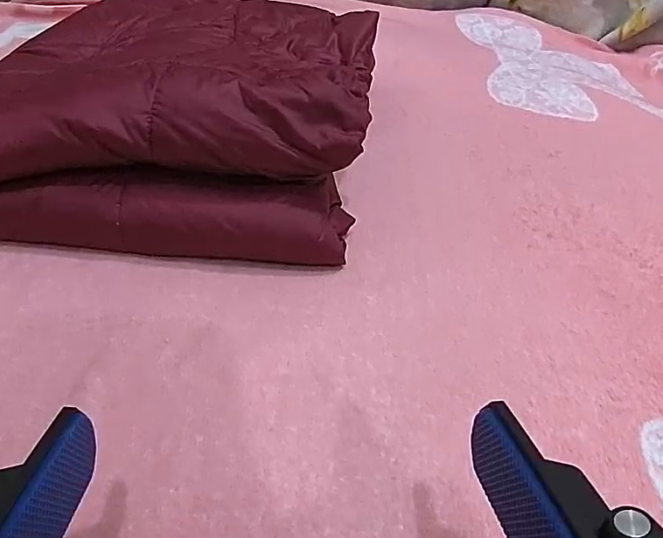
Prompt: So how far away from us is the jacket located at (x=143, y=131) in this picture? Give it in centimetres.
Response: roughly 21.0 centimetres

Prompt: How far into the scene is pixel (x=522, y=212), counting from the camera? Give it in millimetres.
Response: roughly 287 millimetres

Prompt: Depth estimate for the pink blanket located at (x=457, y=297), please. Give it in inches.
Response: roughly 8.9 inches

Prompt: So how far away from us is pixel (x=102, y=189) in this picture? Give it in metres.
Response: roughly 0.226 metres

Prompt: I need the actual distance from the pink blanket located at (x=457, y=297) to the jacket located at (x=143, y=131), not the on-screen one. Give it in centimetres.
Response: roughly 14.9 centimetres

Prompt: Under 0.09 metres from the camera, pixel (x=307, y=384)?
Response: no

